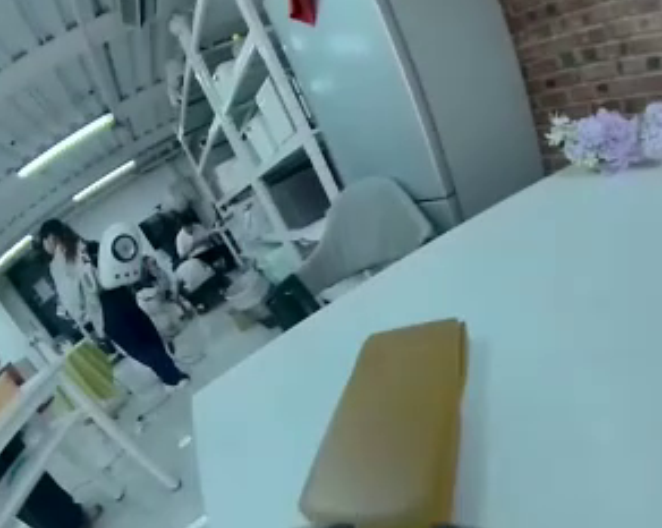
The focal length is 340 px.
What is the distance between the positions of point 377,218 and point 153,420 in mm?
2206

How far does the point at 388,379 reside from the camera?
0.663 ft

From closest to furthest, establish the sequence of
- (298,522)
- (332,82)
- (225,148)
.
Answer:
(298,522) < (332,82) < (225,148)

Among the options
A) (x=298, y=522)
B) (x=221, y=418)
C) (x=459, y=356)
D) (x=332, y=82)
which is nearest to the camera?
(x=298, y=522)

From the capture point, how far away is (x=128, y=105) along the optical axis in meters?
4.404

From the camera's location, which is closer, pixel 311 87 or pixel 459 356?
pixel 459 356

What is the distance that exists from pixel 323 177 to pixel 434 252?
1.046 m

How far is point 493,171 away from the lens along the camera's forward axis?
102.8 cm

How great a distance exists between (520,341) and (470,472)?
0.107 meters

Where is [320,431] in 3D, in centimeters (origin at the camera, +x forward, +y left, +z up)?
(21.7, 1.0, -11.4)

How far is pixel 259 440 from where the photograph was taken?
0.780 feet

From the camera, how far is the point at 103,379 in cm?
249.2

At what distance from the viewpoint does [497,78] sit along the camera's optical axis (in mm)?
1019

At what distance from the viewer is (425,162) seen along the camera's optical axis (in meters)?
0.945

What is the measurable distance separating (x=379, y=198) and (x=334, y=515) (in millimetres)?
1022

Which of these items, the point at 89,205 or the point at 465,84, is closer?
the point at 465,84

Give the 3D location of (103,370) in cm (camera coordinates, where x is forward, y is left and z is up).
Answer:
(252.9, 188.7, -76.0)

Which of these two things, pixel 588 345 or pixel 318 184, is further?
pixel 318 184

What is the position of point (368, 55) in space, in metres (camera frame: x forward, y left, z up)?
(0.918, -0.084, 0.576)

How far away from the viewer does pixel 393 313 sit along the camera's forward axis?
321 millimetres

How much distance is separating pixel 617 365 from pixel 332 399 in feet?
0.646

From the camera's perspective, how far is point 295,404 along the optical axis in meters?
0.259

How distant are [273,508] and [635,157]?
0.629m
